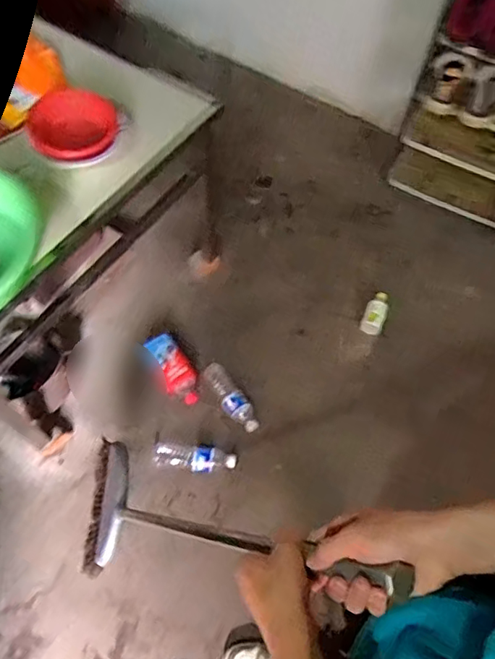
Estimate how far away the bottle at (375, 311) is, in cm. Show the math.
Edge pixels: (383, 292), (367, 335)
Physical size ≈ 14.2 cm
Size in pixels = √((383 − 367)² + (335 − 292)²) = 46 px
Focal length ≈ 520 px
Depth = focal length × physical size / size in pixels = 520 × 14.2 / 46 = 160.5 cm
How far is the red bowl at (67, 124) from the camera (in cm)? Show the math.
Edge pixels: (25, 124), (120, 124)
Physical size ≈ 19.1 cm
Size in pixels = 120 − 25 = 95 px
Depth = focal length × physical size / size in pixels = 520 × 19.1 / 95 = 104.5 cm
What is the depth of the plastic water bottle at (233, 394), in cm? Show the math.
Edge pixels: (205, 367), (257, 429)
Physical size ≈ 22.7 cm
Size in pixels = √((257 − 205)² + (429 − 367)²) = 81 px
Depth = focal length × physical size / size in pixels = 520 × 22.7 / 81 = 145.7 cm
